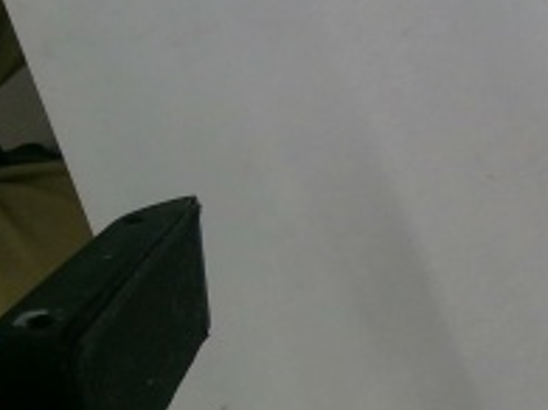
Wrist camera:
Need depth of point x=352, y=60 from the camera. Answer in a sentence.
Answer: The camera is 23.5 centimeters from point x=352, y=60.
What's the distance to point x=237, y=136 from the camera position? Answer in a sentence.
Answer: The camera is 24.0 centimeters from point x=237, y=136.
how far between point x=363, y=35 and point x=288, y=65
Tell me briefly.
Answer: Best guess: 3.2 centimeters.
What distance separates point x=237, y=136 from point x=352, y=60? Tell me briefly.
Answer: Around 5.3 centimeters.
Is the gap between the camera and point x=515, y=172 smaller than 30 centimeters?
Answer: yep
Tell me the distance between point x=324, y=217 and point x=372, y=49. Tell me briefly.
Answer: About 6.9 centimeters apart.
